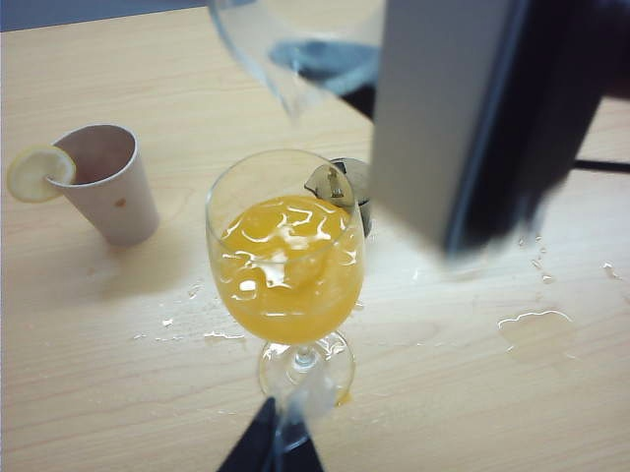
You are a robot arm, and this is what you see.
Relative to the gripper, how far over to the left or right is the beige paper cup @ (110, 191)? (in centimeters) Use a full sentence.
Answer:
The horizontal offset in the image from the tool tip to the beige paper cup @ (110, 191) is 16.3 cm to the left.
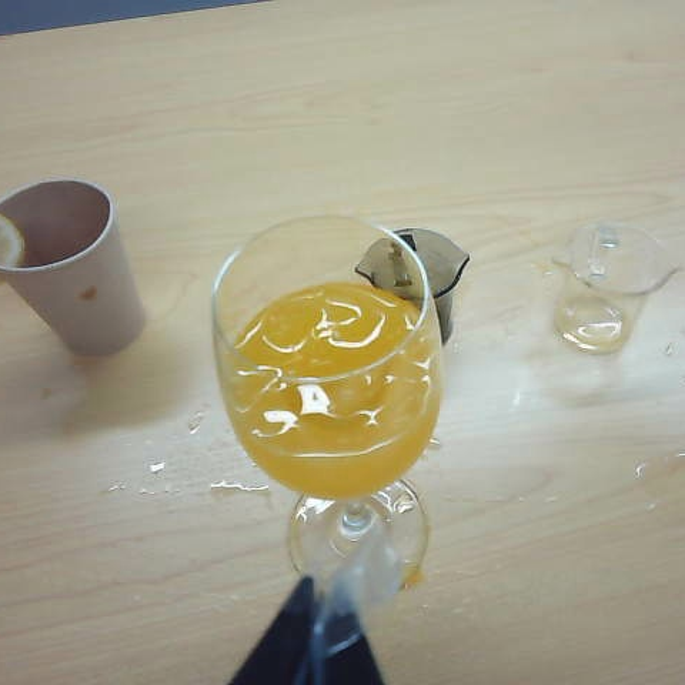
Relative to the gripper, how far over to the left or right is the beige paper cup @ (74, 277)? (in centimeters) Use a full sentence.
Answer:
The horizontal offset in the image from the tool tip to the beige paper cup @ (74, 277) is 16.3 cm to the left.
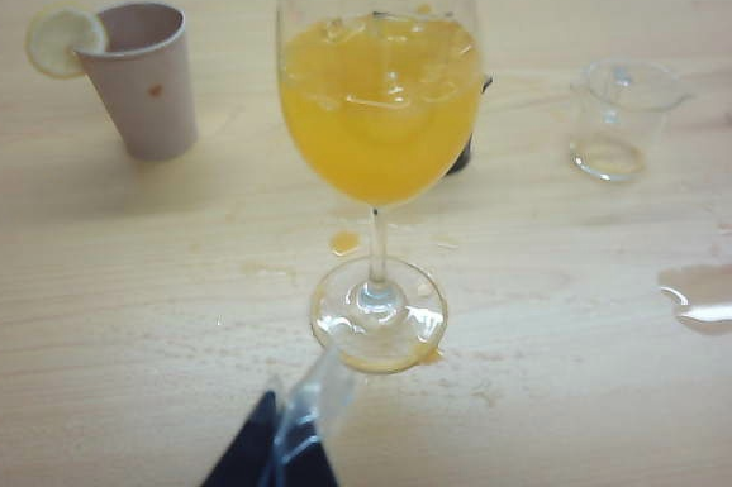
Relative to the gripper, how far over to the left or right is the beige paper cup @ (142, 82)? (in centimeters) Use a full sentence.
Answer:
The horizontal offset in the image from the tool tip to the beige paper cup @ (142, 82) is 12.0 cm to the left.
